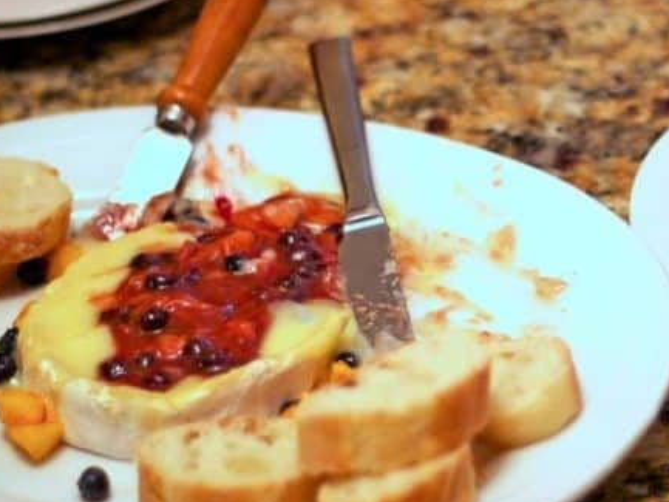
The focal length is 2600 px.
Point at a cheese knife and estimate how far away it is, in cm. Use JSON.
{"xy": [362, 204], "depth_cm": 95.2}
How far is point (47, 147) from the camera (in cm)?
100.2
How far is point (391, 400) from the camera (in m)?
0.781
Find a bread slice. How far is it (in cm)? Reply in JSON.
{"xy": [399, 408], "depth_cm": 78.0}
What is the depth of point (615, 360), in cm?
86.8
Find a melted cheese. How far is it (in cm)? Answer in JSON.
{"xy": [138, 410], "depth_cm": 84.4}
